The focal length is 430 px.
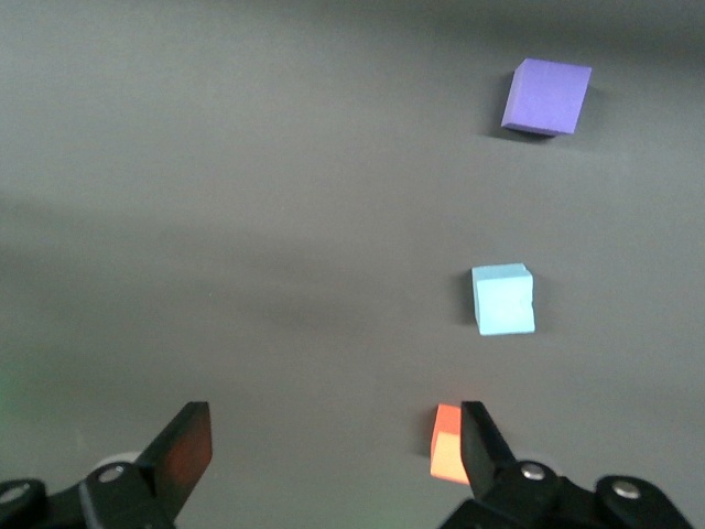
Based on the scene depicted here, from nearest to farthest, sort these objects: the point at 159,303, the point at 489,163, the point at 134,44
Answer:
the point at 489,163 < the point at 134,44 < the point at 159,303

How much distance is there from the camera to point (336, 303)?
55.4cm

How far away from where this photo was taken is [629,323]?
497 mm

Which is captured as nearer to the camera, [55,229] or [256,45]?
[256,45]

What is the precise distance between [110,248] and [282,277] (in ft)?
0.831

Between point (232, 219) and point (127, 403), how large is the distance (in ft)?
1.138

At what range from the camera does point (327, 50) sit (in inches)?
19.09

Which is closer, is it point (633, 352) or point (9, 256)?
point (633, 352)

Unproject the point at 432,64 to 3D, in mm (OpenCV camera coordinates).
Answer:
(85, -223, 470)

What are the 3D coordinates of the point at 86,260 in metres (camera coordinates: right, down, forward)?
(-0.384, -0.008, 0.604)

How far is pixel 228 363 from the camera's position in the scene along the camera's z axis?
602 millimetres

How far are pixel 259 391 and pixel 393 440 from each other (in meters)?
0.200

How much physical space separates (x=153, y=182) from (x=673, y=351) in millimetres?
676

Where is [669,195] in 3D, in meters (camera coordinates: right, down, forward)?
(0.341, -0.077, 0.459)

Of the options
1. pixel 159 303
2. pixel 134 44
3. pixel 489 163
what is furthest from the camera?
pixel 159 303

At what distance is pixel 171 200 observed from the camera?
560 mm

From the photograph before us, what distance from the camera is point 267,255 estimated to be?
0.555 m

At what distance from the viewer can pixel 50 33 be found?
0.537 m

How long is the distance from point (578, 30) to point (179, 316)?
1.961 feet

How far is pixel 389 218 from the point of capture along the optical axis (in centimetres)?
51.7

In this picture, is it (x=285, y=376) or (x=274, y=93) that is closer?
(x=274, y=93)

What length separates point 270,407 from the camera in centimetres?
60.7

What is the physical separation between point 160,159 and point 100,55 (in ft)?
0.475
